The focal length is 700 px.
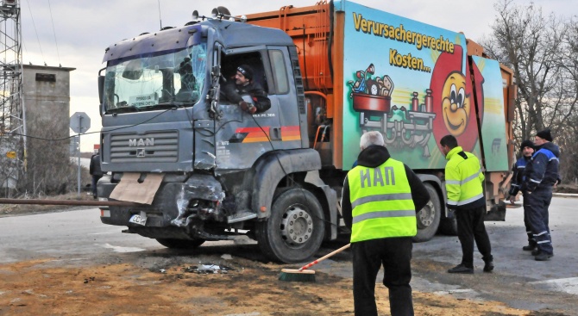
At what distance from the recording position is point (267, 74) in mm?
8953

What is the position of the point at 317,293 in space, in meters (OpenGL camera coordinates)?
(0.28, -1.37, -7.11)

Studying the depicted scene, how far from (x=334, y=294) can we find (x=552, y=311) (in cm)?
207

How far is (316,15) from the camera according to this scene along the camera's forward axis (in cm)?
997

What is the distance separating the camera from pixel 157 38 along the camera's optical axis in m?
8.82

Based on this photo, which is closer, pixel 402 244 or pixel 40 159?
pixel 402 244

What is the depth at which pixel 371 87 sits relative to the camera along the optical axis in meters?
10.2

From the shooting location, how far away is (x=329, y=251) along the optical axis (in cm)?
1062

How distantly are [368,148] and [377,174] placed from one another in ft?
0.70

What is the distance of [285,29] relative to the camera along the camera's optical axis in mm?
10219

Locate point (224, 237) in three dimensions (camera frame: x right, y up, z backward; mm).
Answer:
(-804, -993, -8773)

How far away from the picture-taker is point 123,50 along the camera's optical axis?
9.21 m

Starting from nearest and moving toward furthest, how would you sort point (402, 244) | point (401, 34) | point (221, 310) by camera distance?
point (402, 244) < point (221, 310) < point (401, 34)

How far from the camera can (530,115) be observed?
128ft

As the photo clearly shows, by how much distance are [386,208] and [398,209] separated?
0.09 metres

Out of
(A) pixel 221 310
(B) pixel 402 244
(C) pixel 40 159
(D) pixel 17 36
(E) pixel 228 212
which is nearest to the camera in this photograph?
(B) pixel 402 244

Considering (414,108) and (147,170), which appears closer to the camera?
(147,170)

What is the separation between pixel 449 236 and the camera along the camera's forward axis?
41.9ft

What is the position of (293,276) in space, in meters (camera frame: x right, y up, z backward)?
(0.05, -1.31, -7.69)

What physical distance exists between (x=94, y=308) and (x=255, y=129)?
330 centimetres

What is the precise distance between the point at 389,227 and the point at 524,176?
19.3 ft

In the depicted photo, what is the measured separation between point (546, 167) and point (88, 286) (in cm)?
649

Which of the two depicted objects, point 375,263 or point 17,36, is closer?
point 375,263
